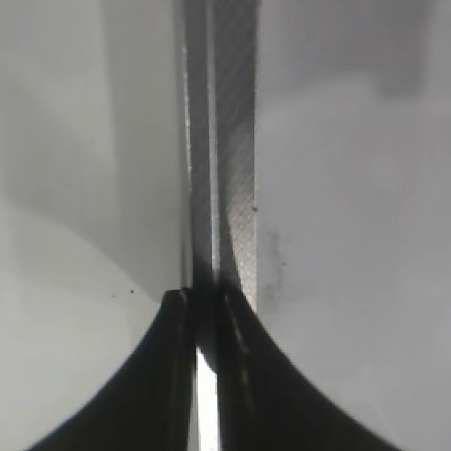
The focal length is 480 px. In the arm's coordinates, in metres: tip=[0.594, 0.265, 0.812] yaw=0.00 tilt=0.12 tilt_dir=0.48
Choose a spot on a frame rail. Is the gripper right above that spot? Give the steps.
Frame rail: at (221, 126)
Going straight down, the gripper lands at: (202, 318)
Error right in the image ~ 0.003 m
Error up in the image ~ 0.053 m
Image right, in the arm's axes = (cos(yaw), sin(yaw)) = (cos(0.00), sin(0.00)) = (1.000, 0.000)
Image up, in the arm's axes = (-sin(yaw), cos(yaw)) = (0.000, 1.000)
Move = error right * image right + error up * image up = 0.003 * (1.000, 0.000) + 0.053 * (0.000, 1.000) = (0.003, 0.053) m
Goal = tip + move = (0.594, 0.265) + (0.003, 0.053) = (0.597, 0.318) m
Distance to move = sqrt(0.003**2 + 0.053**2) = 0.053 m
Lined up (within 0.02 m)? 0.053 >= 0.02, so no
